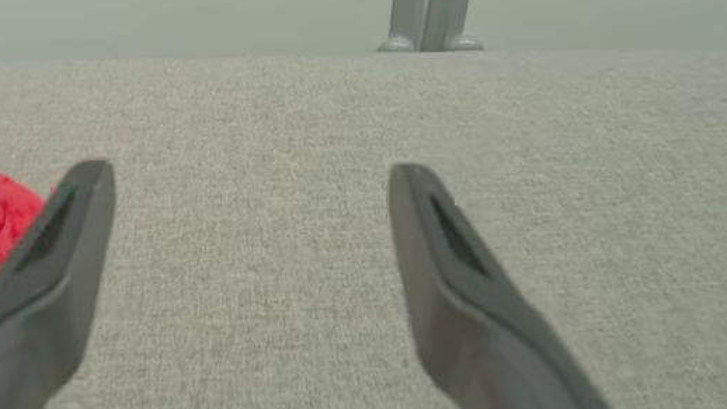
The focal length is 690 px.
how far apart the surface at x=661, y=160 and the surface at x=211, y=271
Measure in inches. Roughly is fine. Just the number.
8

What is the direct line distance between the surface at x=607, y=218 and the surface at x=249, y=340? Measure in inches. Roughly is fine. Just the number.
6

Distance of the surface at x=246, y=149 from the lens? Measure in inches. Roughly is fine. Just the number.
11

